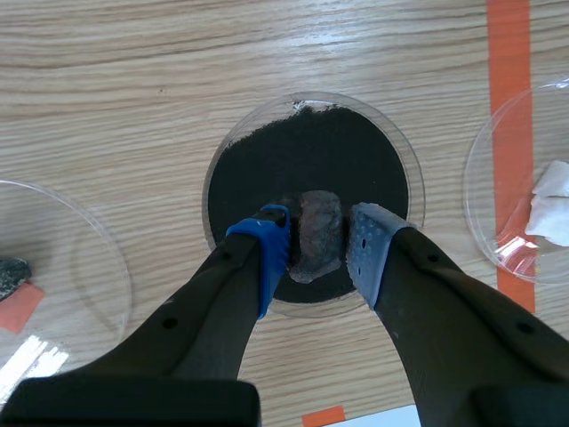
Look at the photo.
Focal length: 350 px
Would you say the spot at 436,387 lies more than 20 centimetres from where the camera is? nope
